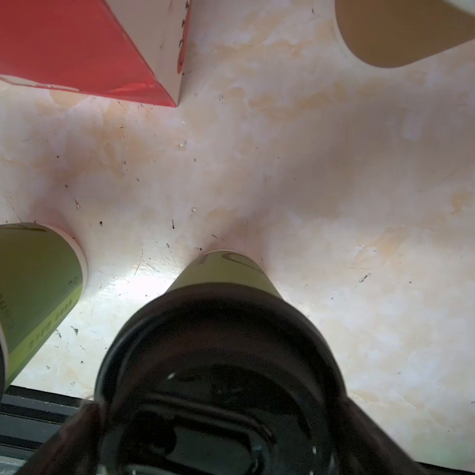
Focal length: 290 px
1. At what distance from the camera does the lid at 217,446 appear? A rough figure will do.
About 3 inches
